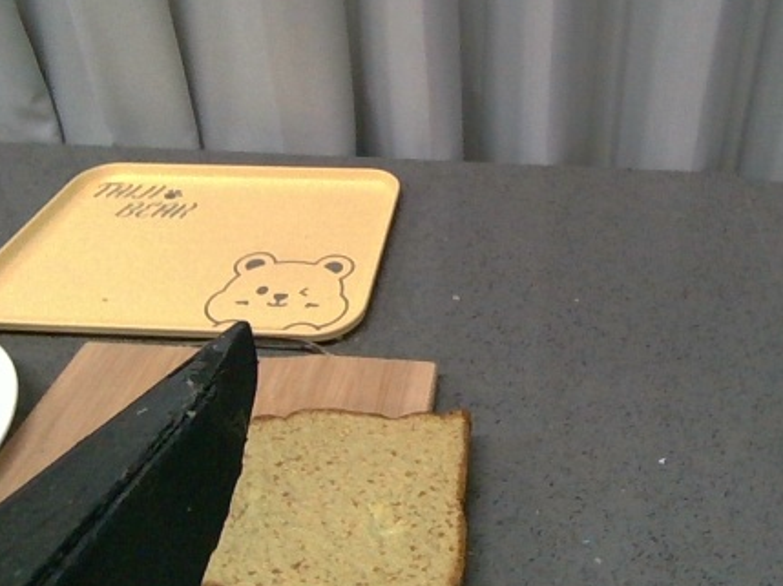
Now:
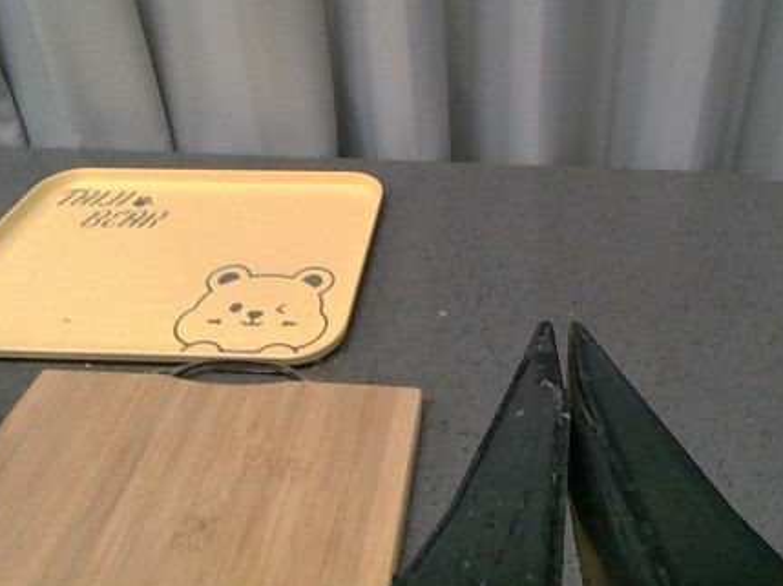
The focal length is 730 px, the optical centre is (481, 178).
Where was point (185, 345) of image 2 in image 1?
[215, 323]
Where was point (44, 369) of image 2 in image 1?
[86, 342]
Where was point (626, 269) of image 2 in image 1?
[630, 259]
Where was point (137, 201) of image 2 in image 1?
[168, 194]
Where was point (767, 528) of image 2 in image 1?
[756, 490]
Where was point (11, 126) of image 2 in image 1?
[49, 124]
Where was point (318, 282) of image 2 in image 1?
[339, 268]
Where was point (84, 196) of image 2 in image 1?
[118, 189]
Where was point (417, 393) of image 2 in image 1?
[432, 367]
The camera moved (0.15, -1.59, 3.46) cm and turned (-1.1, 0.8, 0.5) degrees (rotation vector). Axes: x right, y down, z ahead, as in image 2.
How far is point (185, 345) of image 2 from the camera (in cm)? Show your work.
In image 1: (215, 323)
Lens distortion: small
With the camera's turn undone = (215, 323) rotated by (1.1, -0.8, -0.5) degrees = (206, 312)
Parallax in y = 312 - 345 = -33 px
Pixels from centre = 312 - 178 = 134 px
Depth = (focal length * move down - pixels from centre * move ahead) / parallax = (730 * (-1.59) - 134 * 3.46) / (-33) = (-1160.7 - 463.64) / (-33) = -1624.34 / (-33) = 49.2 cm
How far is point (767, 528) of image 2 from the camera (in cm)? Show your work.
In image 1: (756, 490)
Lens distortion: small
With the camera's turn undone = (756, 490) rotated by (1.1, -0.8, -0.5) degrees = (745, 470)
Parallax in y = 470 - 528 = -58 px
Pixels from centre = 470 - 178 = 292 px
Depth = (focal length * move down - pixels from centre * move ahead) / parallax = (730 * (-1.59) - 292 * 3.46) / (-58) = (-1160.7 - 1010.32) / (-58) = -2171.02 / (-58) = 37.4 cm
